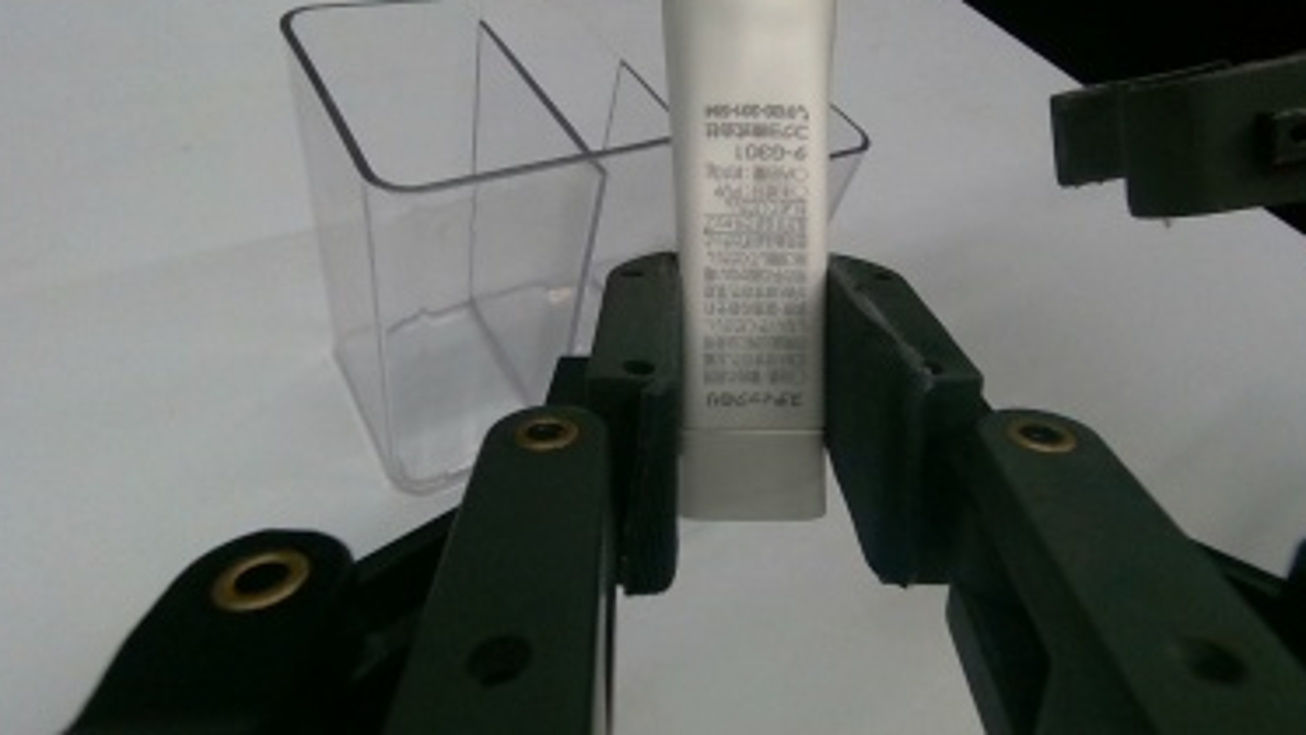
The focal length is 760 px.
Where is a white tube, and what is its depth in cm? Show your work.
Position in the image: (751, 211)
Edge pixels: (677, 208), (828, 208)
Size in pixels = 828 - 677 = 151 px
Real size ≈ 1.8 cm
Distance = focal length · real size / size in pixels = 760 · 1.8 / 151 = 9.1 cm
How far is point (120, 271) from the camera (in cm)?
21.8
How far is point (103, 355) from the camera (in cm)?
20.1
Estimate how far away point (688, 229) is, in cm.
9.3
